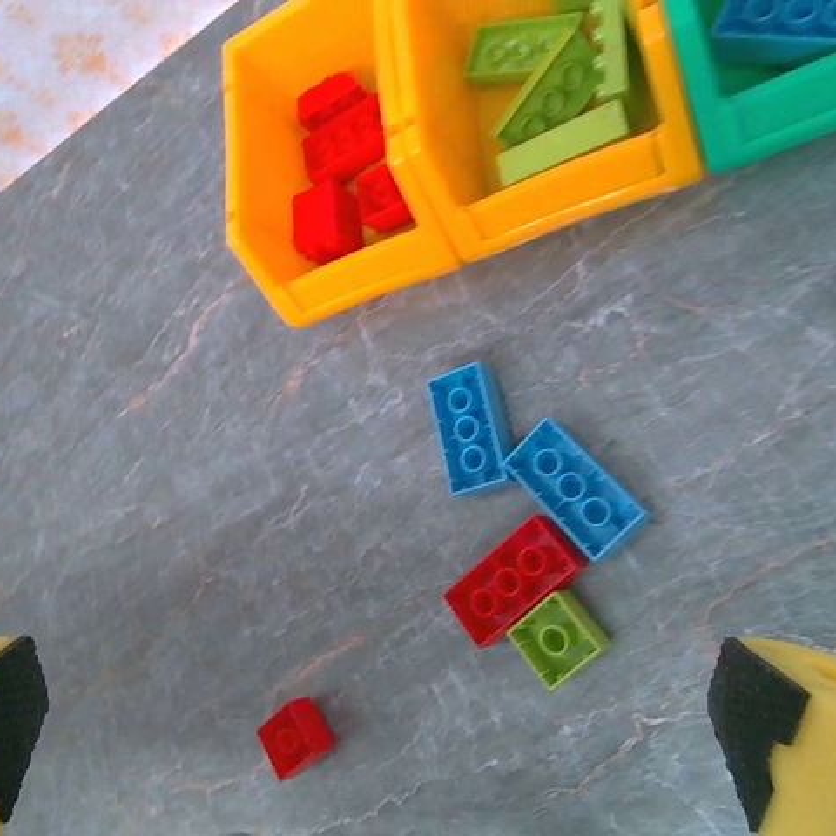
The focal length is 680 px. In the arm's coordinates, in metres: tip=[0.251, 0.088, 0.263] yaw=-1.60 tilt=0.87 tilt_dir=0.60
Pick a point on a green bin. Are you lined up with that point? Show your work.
Green bin: pixel (802, 114)
Spot straight below the gripper: (710, 592)
Error right in the image ≈ 0.060 m
Error up in the image ≈ 0.189 m
Image right, in the arm's axes = (cos(yaw), sin(yaw)) = (cos(-1.60), sin(-1.60)) = (-0.029, -1.000)
Image up, in the arm's axes = (-sin(yaw), cos(yaw)) = (1.000, -0.029)
Move = error right × image right + error up × image up = 0.060 × (-0.029, -1.000) + 0.189 × (1.000, -0.029) = (0.187, -0.065) m
New position = tip + move = (0.251, 0.088) + (0.187, -0.065) = (0.438, 0.023) m
Distance to move = √(0.187² + (-0.065)²) = 0.198 m
Lined up (within 0.02 m)? 0.198 ≥ 0.02, so no
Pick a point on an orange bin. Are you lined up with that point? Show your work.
Orange bin: pixel (558, 201)
Spot straight below the gripper: (710, 592)
Error right in the image ≈ -0.041 m
Error up in the image ≈ 0.182 m
Image right, in the arm's axes = (cos(yaw), sin(yaw)) = (cos(-1.60), sin(-1.60)) = (-0.029, -1.000)
Image up, in the arm's axes = (-sin(yaw), cos(yaw)) = (1.000, -0.029)
Move = error right × image right + error up × image up = -0.041 × (-0.029, -1.000) + 0.182 × (1.000, -0.029) = (0.183, 0.036) m
New position = tip + move = (0.251, 0.088) + (0.183, 0.036) = (0.434, 0.124) m
Distance to move = √(0.183² + 0.036²) = 0.187 m
Lined up (within 0.02 m)? 0.187 ≥ 0.02, so no
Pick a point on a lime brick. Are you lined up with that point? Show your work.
Lime brick: pixel (559, 638)
Spot straight below the gripper: (710, 592)
Error right in the image ≈ -0.063 m
Error up in the image ≈ -0.021 m
Image right, in the arm's axes = (cos(yaw), sin(yaw)) = (cos(-1.60), sin(-1.60)) = (-0.029, -1.000)
Image up, in the arm's axes = (-sin(yaw), cos(yaw)) = (1.000, -0.029)
Move = error right × image right + error up × image up = -0.063 × (-0.029, -1.000) + (-0.021) × (1.000, -0.029) = (-0.019, 0.064) m
New position = tip + move = (0.251, 0.088) + (-0.019, 0.064) = (0.232, 0.152) m
Distance to move = √((-0.019)² + 0.064²) = 0.067 m
Lined up (within 0.02 m)? 0.067 ≥ 0.02, so no
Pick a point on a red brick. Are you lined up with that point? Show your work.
Red brick: pixel (514, 579)
Spot straight below the gripper: (710, 592)
Error right in the image ≈ -0.083 m
Error up in the image ≈ 0.006 m
Image right, in the arm's axes = (cos(yaw), sin(yaw)) = (cos(-1.60), sin(-1.60)) = (-0.029, -1.000)
Image up, in the arm's axes = (-sin(yaw), cos(yaw)) = (1.000, -0.029)
Move = error right × image right + error up × image up = -0.083 × (-0.029, -1.000) + 0.006 × (1.000, -0.029) = (0.008, 0.083) m
New position = tip + move = (0.251, 0.088) + (0.008, 0.083) = (0.259, 0.171) m
Distance to move = √(0.008² + 0.083²) = 0.083 m
Lined up (within 0.02 m)? 0.083 ≥ 0.02, so no
